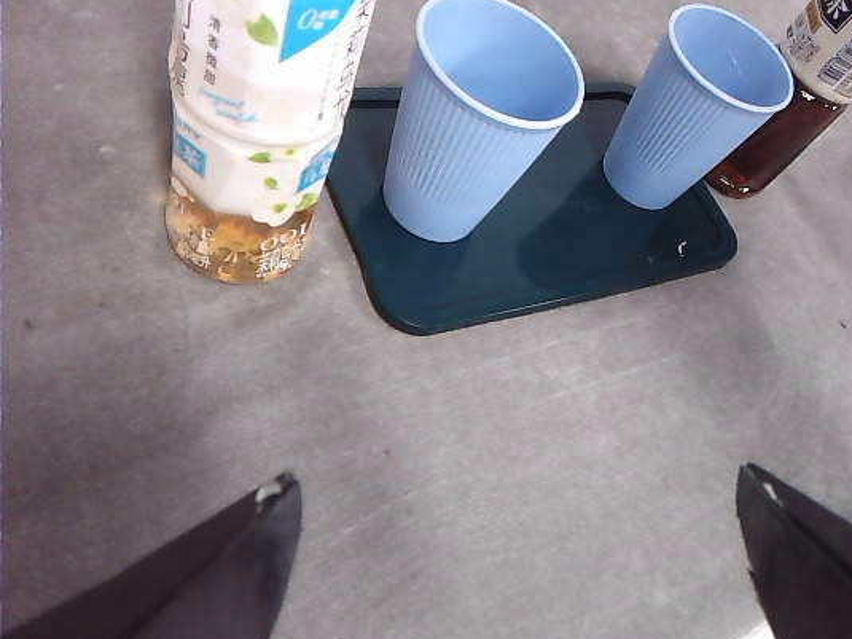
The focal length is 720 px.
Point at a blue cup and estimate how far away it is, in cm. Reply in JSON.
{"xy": [685, 133], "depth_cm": 42.0}
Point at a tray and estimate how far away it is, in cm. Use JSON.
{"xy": [561, 243], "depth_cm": 43.6}
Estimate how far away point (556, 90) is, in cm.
35.6
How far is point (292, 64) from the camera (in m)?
0.235
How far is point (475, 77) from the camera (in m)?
0.374
